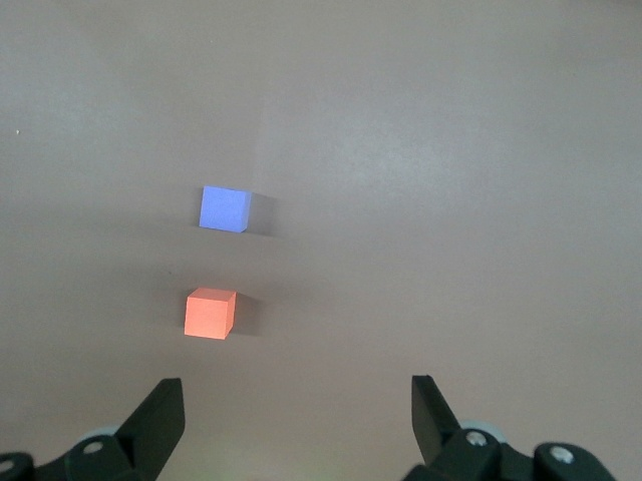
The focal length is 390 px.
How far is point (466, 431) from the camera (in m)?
0.107
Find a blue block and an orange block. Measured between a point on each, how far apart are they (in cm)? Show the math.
Blue block: pixel (226, 205), depth ≈ 55.7 cm
Orange block: pixel (211, 306), depth ≈ 58.4 cm
Difference across the image ≈ 15.2 cm
Depth difference = 58.4 − 55.7 = 2.7 cm
Distance = √(difference across the image² + depth difference²) = √(15.2² + 2.7²) = 15.4 cm
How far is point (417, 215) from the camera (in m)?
0.625
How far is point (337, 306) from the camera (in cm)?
64.7
